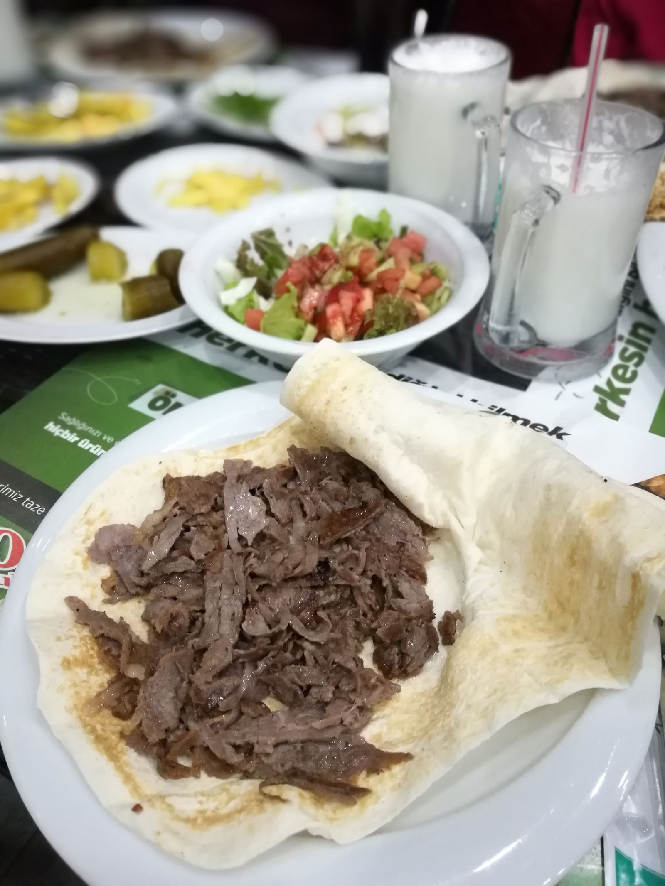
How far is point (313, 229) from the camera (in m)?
0.44
